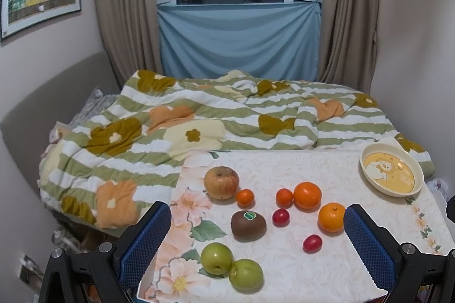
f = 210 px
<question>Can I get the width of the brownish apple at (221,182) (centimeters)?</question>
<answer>7.0 centimeters.</answer>
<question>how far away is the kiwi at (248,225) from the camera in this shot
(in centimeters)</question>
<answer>33.4 centimeters.</answer>
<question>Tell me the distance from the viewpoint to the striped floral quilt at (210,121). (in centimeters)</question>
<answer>91.4 centimeters.</answer>
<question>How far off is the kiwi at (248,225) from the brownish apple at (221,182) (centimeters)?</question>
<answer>9.9 centimeters.</answer>
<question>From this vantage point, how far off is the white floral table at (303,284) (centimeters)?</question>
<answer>27.5 centimeters.</answer>
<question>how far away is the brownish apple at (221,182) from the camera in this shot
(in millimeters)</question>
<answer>385 millimeters.</answer>
